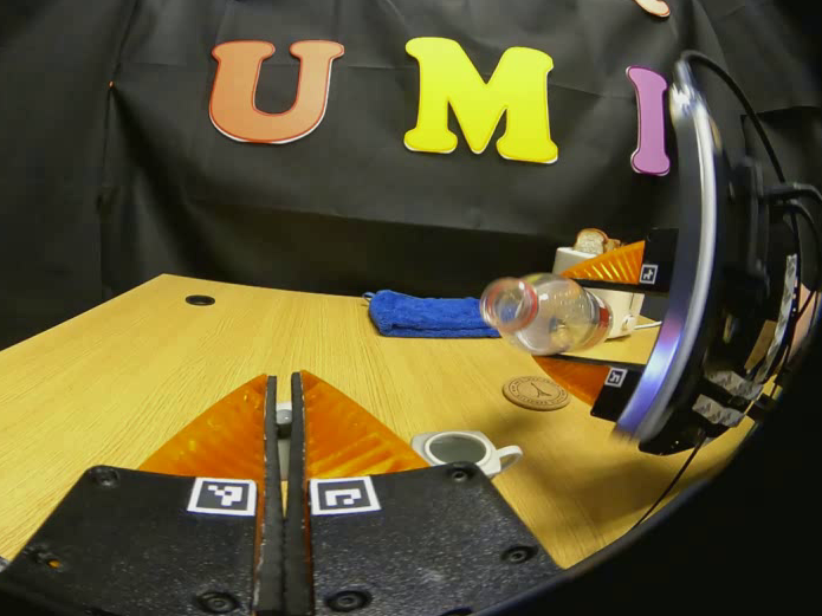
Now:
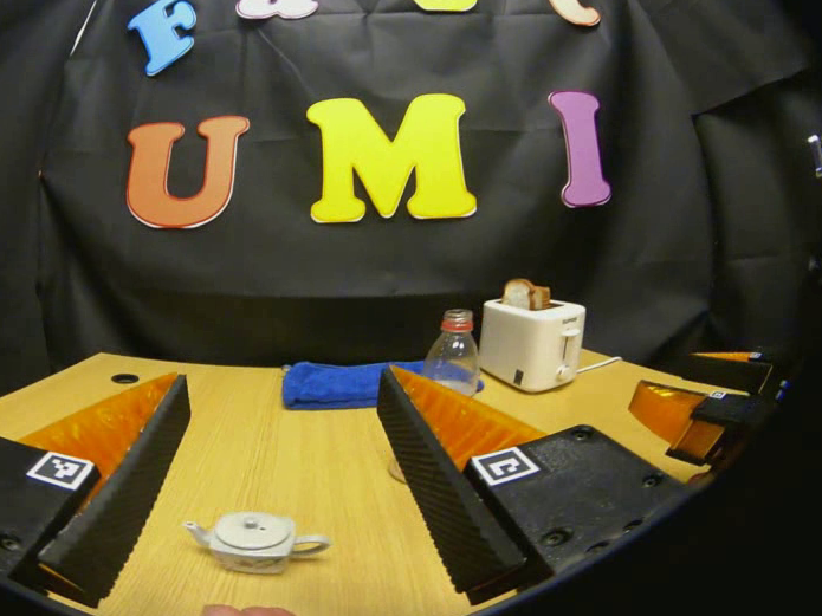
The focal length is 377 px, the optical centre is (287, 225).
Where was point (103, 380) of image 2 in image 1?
[175, 302]
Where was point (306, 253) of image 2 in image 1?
[396, 179]
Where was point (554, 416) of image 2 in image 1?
[621, 357]
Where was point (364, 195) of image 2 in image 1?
[457, 129]
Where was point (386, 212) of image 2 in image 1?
[476, 148]
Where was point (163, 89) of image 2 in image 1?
[251, 12]
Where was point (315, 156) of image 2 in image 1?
[411, 87]
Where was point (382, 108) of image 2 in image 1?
[478, 52]
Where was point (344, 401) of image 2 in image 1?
[438, 329]
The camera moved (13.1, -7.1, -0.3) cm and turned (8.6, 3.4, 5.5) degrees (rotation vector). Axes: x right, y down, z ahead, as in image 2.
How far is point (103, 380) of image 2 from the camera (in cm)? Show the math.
Match in image 1: (175, 302)
Lens distortion: too large to triangulate
Depth by eye ~ 57.6 cm
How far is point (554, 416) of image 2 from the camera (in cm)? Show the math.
Match in image 1: (621, 357)
Lens distortion: too large to triangulate
Depth by eye ~ 36.4 cm
